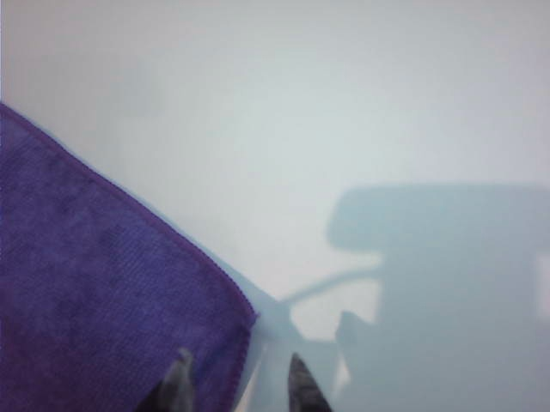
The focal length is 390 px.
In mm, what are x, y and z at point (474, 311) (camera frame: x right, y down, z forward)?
(71, 39, 143)

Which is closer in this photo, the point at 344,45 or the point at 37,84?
the point at 344,45

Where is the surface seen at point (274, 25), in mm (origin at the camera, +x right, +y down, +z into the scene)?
(-3, -85, 186)

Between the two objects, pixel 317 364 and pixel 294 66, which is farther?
pixel 294 66

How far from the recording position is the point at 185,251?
0.17m

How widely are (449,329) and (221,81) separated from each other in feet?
0.47

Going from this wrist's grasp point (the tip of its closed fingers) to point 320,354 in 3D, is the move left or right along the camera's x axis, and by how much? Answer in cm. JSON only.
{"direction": "right", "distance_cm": 2.4}

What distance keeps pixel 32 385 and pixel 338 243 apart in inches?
5.36

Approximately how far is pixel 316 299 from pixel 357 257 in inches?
0.92

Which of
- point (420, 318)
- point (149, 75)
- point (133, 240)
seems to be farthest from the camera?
point (149, 75)

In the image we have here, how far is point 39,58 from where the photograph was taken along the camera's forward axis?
0.21 meters

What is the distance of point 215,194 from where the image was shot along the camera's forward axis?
0.17 m

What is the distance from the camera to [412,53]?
17.0cm

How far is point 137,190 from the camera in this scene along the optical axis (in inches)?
7.10

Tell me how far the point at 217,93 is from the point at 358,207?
0.09m

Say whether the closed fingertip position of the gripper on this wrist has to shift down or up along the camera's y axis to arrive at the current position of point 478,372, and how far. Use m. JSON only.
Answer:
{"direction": "down", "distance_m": 0.022}

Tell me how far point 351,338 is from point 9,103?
20.6 cm

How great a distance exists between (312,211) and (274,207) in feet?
0.05

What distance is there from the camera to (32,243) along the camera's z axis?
17.5cm

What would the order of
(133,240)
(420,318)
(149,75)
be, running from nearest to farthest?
(420,318) < (133,240) < (149,75)

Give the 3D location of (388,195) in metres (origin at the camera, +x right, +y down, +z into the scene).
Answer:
(0.044, -0.004, 0.158)

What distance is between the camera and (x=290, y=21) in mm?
185

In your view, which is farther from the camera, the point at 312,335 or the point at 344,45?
the point at 344,45

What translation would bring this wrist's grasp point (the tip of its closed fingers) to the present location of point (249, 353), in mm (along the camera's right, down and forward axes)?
(-3, 21, 59)

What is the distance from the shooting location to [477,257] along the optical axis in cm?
14.7

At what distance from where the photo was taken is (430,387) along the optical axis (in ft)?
0.46

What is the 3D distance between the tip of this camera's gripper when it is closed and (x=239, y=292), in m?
0.06
